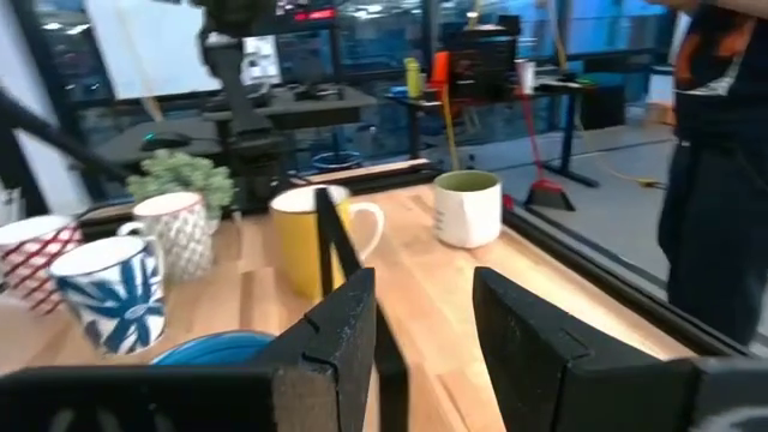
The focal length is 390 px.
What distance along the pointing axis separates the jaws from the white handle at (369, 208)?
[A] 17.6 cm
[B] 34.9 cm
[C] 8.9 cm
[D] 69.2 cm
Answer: B
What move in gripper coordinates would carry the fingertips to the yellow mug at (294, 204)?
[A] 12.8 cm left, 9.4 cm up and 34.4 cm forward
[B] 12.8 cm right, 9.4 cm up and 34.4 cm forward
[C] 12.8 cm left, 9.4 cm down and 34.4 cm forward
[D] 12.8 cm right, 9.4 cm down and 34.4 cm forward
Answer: C
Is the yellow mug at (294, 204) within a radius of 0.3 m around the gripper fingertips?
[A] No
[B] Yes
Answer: A
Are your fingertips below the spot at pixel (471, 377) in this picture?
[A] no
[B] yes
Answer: A
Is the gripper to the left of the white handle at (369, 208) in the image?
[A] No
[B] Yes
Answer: A
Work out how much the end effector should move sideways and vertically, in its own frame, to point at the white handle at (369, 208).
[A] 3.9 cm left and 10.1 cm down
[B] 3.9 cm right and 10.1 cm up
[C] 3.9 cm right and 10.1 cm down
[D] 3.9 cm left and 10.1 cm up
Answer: A
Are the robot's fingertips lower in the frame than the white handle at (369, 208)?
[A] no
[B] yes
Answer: B
